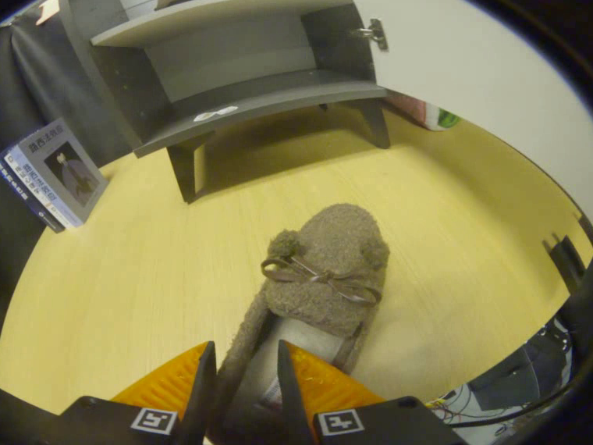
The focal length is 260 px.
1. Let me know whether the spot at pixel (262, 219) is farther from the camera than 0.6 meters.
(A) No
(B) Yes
A
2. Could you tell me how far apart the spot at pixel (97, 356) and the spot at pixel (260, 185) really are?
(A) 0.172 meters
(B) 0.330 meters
B
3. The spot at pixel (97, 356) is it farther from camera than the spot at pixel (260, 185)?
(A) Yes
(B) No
B
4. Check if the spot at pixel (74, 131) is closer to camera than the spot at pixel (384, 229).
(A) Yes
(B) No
B
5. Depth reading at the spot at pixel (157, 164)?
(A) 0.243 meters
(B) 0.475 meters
B
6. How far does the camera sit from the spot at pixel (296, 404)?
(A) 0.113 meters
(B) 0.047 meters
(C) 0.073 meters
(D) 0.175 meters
C
